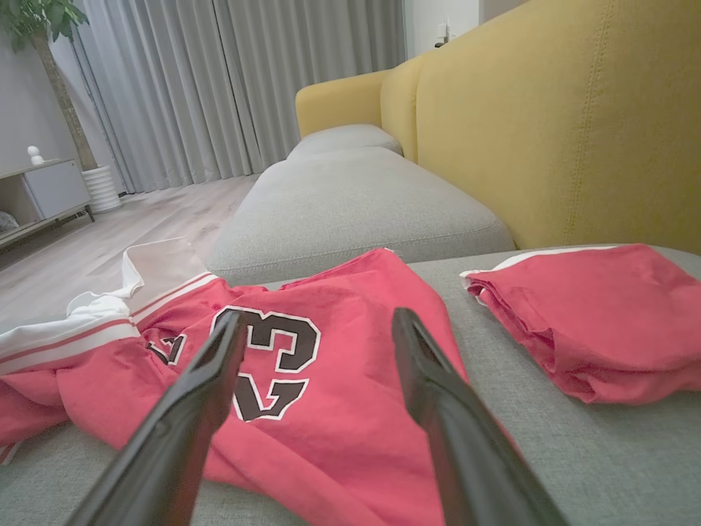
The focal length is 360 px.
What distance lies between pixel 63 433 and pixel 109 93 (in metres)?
4.076

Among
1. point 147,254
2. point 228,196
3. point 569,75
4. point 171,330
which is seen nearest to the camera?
point 171,330

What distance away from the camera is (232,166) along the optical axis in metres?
3.610

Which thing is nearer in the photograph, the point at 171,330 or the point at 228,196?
the point at 171,330

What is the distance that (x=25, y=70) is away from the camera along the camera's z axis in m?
2.544

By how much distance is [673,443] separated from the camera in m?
0.188

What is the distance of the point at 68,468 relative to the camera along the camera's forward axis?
0.640ft

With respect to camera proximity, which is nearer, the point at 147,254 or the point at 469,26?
the point at 147,254

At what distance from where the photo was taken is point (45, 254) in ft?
6.600

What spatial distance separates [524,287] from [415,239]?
0.356m

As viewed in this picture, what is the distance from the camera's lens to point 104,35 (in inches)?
122.24

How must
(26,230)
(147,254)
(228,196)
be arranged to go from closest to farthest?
(147,254), (26,230), (228,196)

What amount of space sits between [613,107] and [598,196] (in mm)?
115

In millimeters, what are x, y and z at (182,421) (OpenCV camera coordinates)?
(-33, 31, 66)

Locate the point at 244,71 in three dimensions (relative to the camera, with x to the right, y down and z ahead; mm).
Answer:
(-958, -1727, 3302)

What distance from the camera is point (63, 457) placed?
0.202m

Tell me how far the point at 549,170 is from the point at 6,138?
10.892ft

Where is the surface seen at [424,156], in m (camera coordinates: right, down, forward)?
(0.271, -0.392, 1.405)

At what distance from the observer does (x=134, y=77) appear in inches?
127.91

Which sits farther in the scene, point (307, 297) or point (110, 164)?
point (110, 164)

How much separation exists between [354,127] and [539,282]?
2.312 m

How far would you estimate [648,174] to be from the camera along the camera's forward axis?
51.3 centimetres

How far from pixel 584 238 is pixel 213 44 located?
361.0 cm
